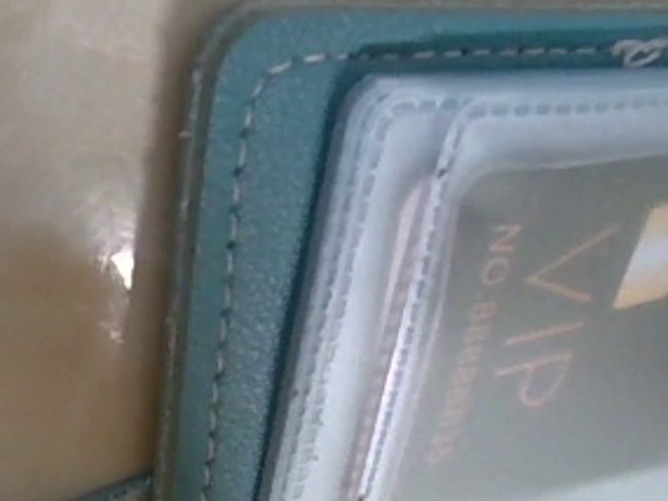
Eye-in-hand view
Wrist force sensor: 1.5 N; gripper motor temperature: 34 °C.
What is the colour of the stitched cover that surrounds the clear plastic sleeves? The stitched cover is teal.
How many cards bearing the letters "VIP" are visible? One card bearing those letters is visible.
Distance of the spot at (24, 303) from the lens? 6.5 cm.
depth from camera for the grey VIP credit card at (577, 392) 10.3 cm.
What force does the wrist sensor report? 1.5 N
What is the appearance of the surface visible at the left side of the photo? It is a smooth, shiny surface in beige and brown tones.
